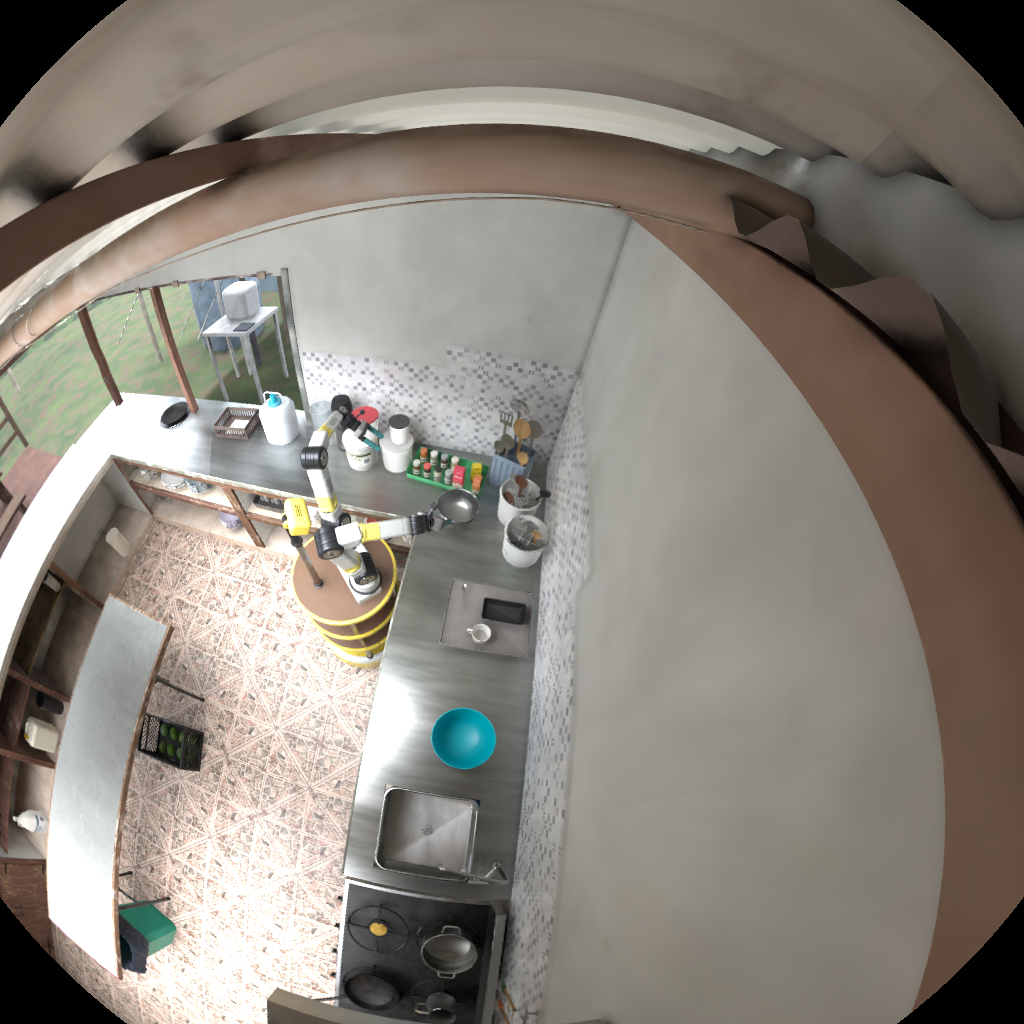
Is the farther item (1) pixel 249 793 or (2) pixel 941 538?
(1) pixel 249 793

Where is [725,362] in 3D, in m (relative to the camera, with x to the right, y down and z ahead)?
(0.385, -0.269, 0.587)

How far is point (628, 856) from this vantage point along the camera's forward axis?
0.499 m

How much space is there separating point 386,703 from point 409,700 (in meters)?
0.104

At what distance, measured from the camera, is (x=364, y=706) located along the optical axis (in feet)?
7.252

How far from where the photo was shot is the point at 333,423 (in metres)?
1.634

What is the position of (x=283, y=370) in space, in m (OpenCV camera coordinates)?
(-2.826, -1.750, 3.981)

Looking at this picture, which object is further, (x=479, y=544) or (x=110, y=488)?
(x=110, y=488)

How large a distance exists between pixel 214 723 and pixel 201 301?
5228 millimetres

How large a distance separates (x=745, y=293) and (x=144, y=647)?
9.071 feet

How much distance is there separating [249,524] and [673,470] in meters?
2.782

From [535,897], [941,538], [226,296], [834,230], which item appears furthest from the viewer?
[226,296]

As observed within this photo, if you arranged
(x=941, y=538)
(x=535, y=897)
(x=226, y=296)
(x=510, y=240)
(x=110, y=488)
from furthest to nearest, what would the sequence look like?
(x=226, y=296), (x=110, y=488), (x=510, y=240), (x=535, y=897), (x=941, y=538)

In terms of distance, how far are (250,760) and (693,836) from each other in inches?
106.40

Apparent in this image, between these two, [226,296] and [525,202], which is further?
[226,296]

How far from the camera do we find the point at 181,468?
6.440 feet

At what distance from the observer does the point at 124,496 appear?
2.347 metres

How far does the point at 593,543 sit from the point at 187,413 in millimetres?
3176

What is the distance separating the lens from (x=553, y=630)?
4.933 ft

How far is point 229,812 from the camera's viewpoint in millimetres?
1490

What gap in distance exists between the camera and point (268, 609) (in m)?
2.446

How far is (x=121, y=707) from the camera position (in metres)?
1.112

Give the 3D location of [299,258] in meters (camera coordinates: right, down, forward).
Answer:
(-1.088, -1.298, 1.469)
